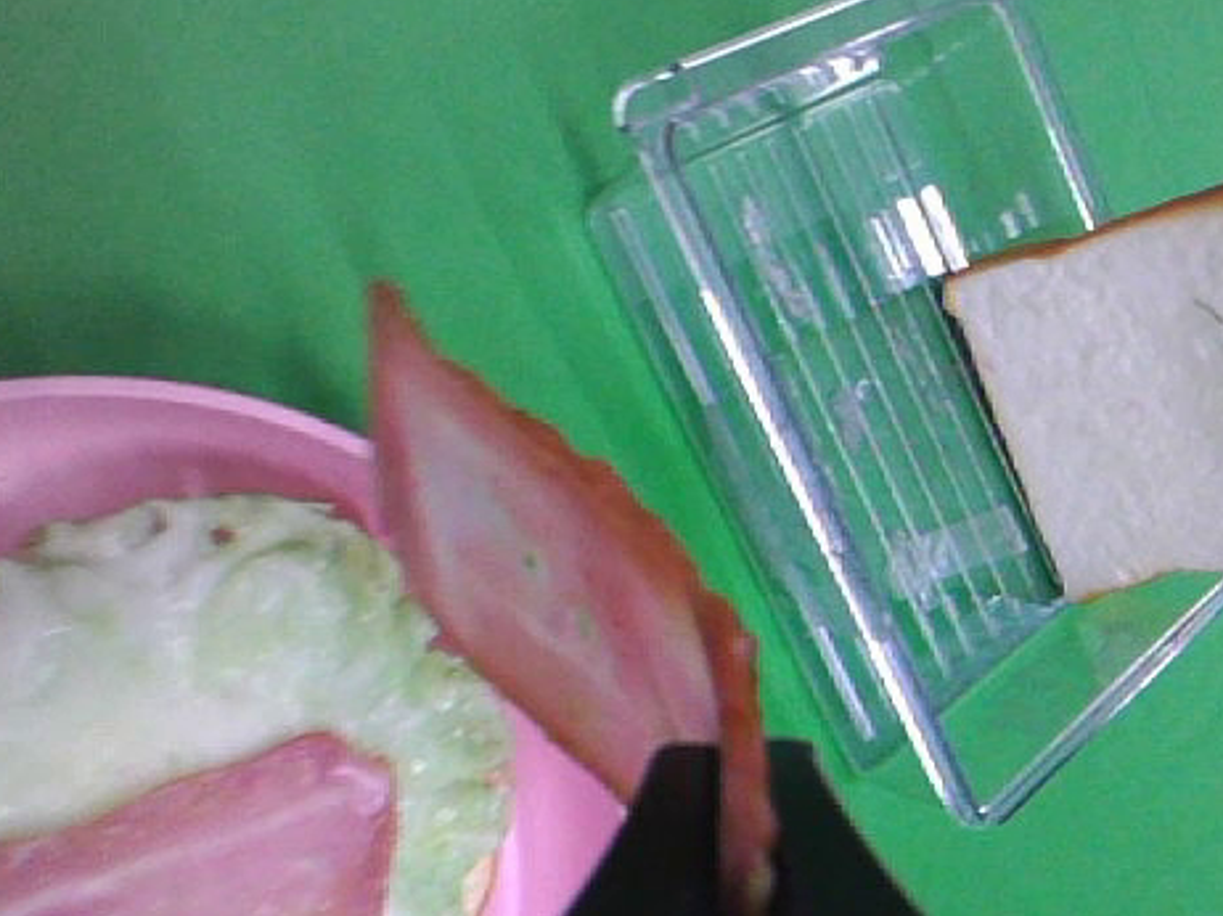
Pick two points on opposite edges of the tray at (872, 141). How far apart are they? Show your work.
True span ≈ 19.5 cm
Opposite edges: (771, 27), (1063, 763)
Span in pixels = √((1063 − 771)² + (763 − 27)²) = 792 px
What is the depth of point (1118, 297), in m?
0.35
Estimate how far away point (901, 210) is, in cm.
39.0
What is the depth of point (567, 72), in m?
0.33
